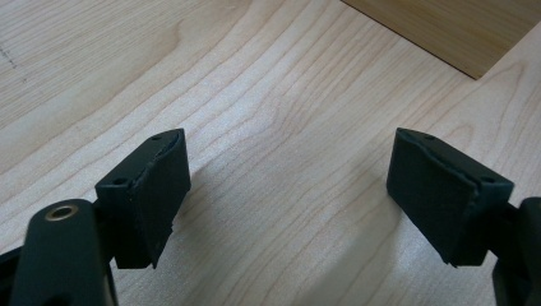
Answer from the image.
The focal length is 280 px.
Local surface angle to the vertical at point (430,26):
0°
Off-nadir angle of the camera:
25°
